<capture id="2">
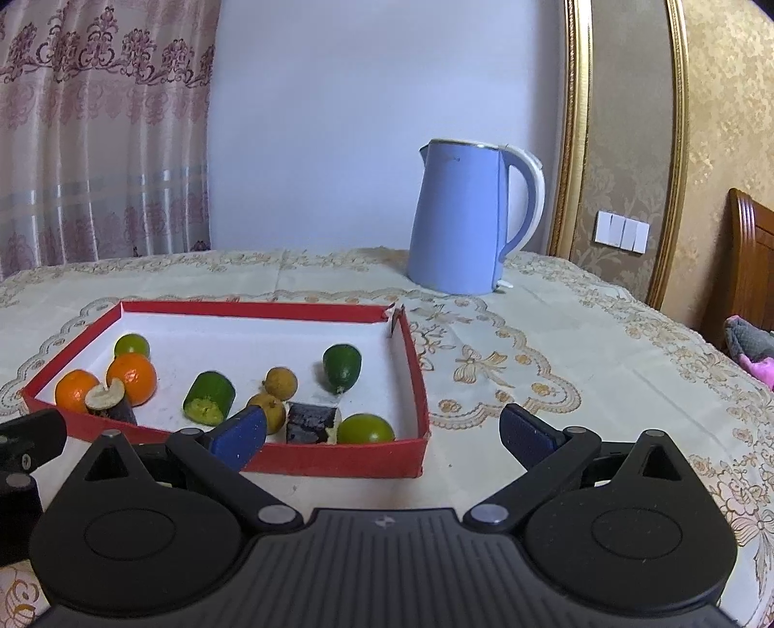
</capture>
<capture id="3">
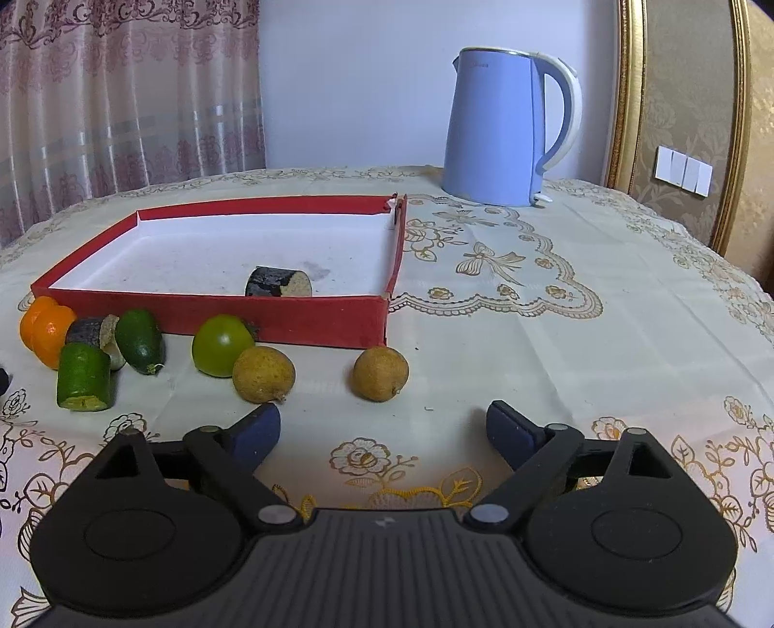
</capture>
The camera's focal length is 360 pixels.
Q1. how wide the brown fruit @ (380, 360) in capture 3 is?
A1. 0.025 m

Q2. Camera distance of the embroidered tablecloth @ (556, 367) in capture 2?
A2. 0.345 m

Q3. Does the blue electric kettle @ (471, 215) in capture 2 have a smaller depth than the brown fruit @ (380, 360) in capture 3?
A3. no

